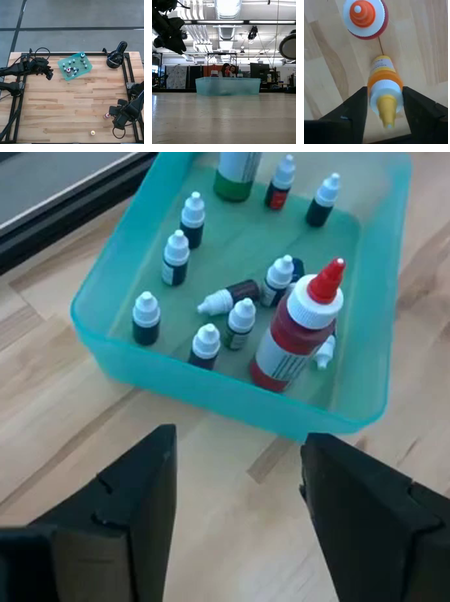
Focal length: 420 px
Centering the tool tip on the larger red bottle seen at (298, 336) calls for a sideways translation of 41 millimetres right.
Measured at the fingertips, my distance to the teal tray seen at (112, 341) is 141 millimetres.
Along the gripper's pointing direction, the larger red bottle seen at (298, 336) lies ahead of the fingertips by 132 millimetres.
